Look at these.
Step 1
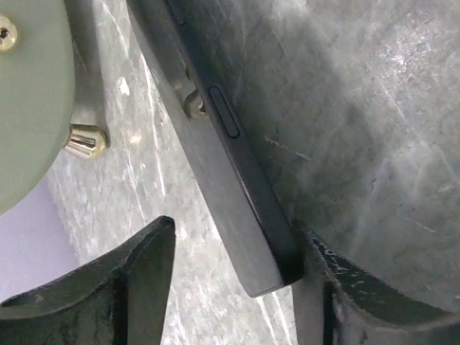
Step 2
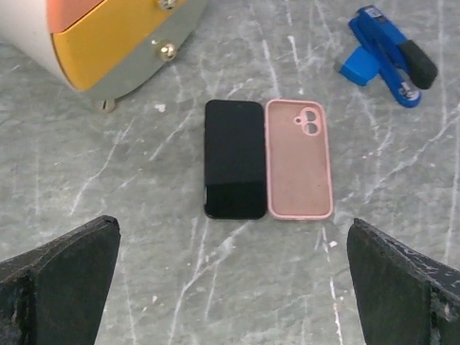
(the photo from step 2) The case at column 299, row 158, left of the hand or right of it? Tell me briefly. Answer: From what I can see, right.
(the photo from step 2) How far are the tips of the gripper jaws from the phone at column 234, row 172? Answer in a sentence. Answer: Distance is 0.325 m.
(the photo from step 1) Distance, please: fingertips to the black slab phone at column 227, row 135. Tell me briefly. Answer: Close to 0.036 m.
